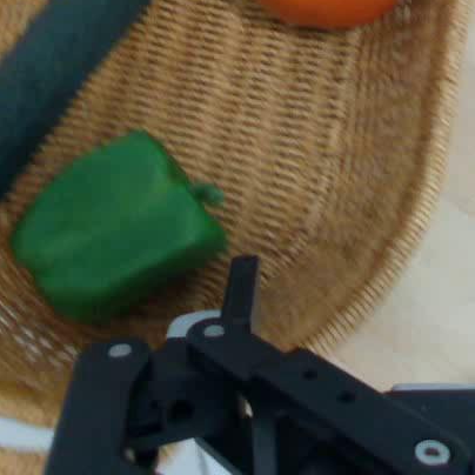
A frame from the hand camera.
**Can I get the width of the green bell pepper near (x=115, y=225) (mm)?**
76 mm

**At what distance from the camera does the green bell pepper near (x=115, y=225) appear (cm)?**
28.7 cm

